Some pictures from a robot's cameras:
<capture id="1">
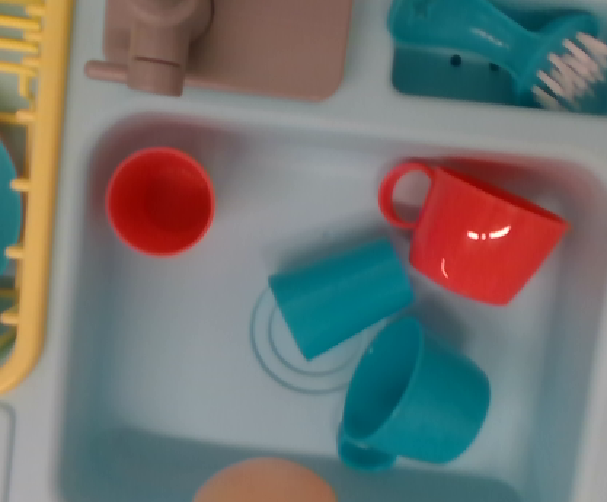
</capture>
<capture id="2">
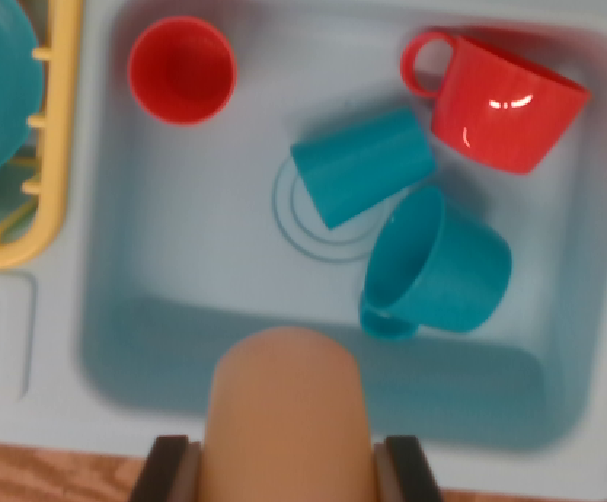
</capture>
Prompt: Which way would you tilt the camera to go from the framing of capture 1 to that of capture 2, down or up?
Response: Down.

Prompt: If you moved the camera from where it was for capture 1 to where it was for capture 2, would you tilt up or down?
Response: Down.

